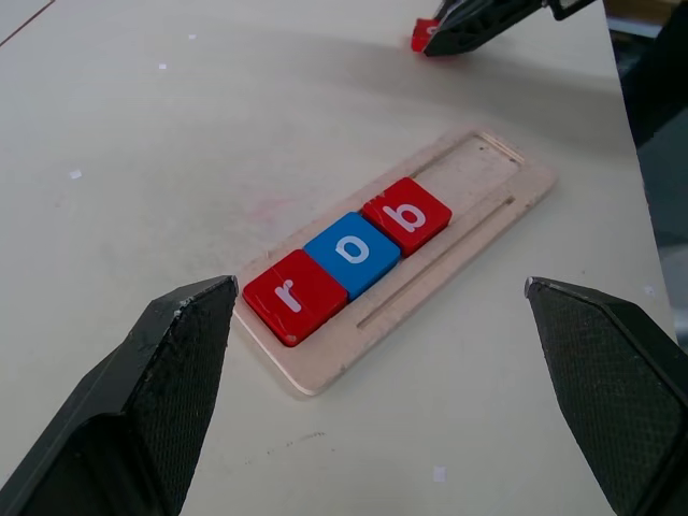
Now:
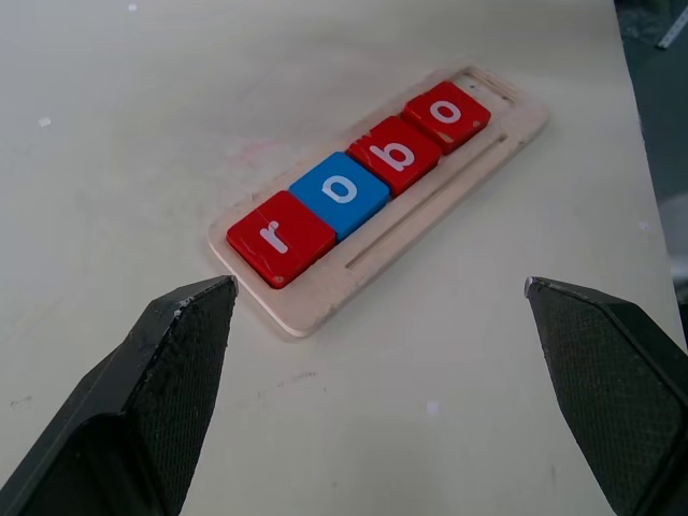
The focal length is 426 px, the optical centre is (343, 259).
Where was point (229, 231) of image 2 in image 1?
[245, 288]
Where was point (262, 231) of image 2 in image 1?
[277, 289]
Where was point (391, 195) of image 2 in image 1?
[402, 255]
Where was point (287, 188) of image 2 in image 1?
[302, 247]
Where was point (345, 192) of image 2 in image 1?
[358, 253]
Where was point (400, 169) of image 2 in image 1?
[411, 230]
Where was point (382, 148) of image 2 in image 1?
[394, 209]
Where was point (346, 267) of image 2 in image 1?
[357, 326]
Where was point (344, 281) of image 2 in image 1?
[355, 340]
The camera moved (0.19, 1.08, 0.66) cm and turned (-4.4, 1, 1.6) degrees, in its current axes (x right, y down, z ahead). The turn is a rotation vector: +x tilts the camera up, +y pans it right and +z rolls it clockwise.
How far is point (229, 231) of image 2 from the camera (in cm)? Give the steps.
Same point in image 1: (245, 288)
Lens distortion: small
Corrected for the turn = (245, 288) rotated by (4.4, -1, -1.6) degrees = (238, 258)
Shift in y = 258 - 231 = 27 px
Pixels from centre = 258 - 259 = -1 px
Depth = (focal length × move down - pixels from centre × move ahead) / shift = (426 × 1.08 - (-1) × 0.66) / 27 = (460.08 - (-0.66)) / 27 = 460.74 / 27 = 17.1 cm
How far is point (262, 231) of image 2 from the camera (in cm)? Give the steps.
Same point in image 1: (277, 289)
Lens distortion: small
Corrected for the turn = (277, 289) rotated by (4.4, -1, -1.6) degrees = (270, 258)
Shift in y = 258 - 231 = 27 px
Pixels from centre = 258 - 259 = -1 px
Depth = (focal length × move down - pixels from centre × move ahead) / shift = (426 × 1.08 - (-1) × 0.66) / 27 = (460.08 - (-0.66)) / 27 = 460.74 / 27 = 17.1 cm
